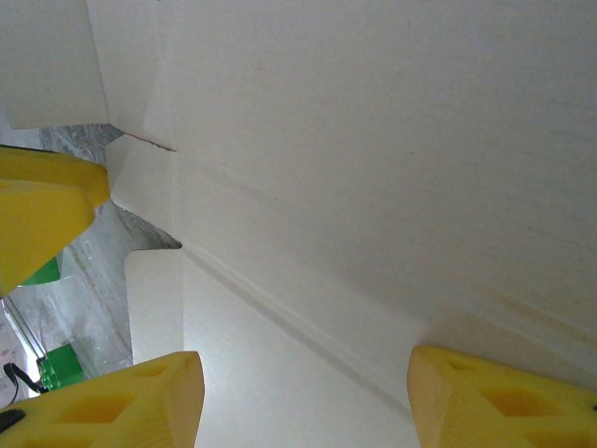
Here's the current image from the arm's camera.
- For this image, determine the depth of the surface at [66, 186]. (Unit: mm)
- 140 millimeters.
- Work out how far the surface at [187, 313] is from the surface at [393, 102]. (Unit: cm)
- 13.4 centimeters.
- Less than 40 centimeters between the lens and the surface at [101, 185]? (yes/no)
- Yes.
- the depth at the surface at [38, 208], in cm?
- 13.1 centimeters.
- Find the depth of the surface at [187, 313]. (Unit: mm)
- 177 millimeters.
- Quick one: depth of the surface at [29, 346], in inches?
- 21.0 inches.
